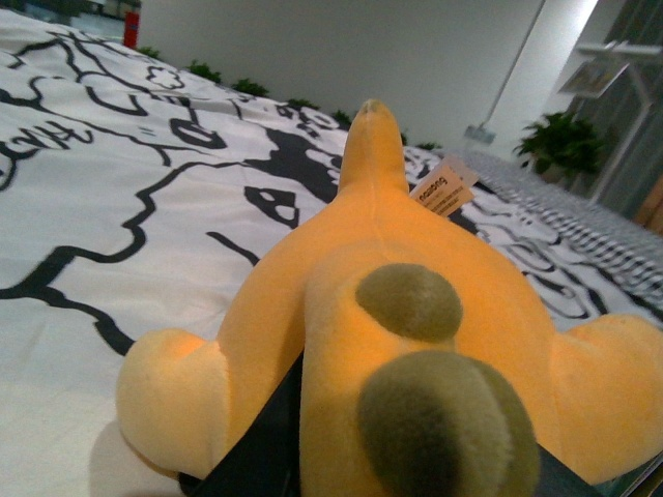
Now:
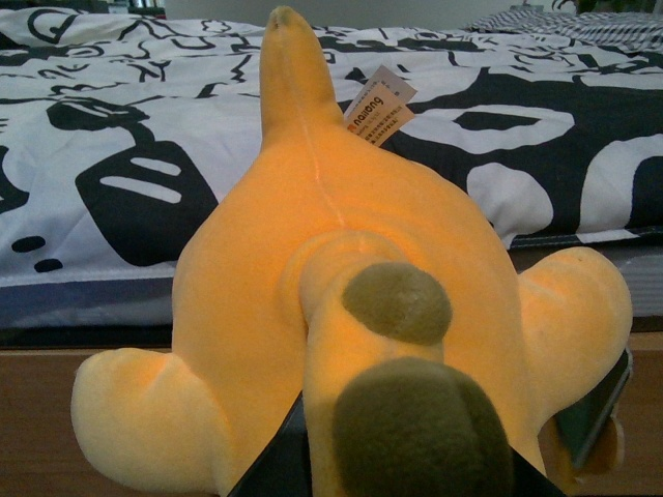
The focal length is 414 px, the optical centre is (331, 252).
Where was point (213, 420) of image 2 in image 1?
moved
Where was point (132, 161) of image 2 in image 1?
out of view
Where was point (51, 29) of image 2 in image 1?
out of view
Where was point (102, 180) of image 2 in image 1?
out of view
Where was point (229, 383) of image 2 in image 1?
moved
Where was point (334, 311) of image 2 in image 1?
moved
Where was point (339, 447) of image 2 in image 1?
on the gripper
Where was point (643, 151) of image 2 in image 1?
out of view
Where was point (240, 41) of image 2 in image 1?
[187, 116]
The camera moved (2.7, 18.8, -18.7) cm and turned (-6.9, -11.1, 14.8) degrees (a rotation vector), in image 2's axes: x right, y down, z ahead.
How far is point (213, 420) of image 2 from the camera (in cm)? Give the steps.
Same point in image 1: it moved, so can't triangulate
Depth: about 11.5 cm
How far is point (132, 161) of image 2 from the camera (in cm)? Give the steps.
Same point in image 1: out of view, so can't triangulate
Depth: about 25.2 cm
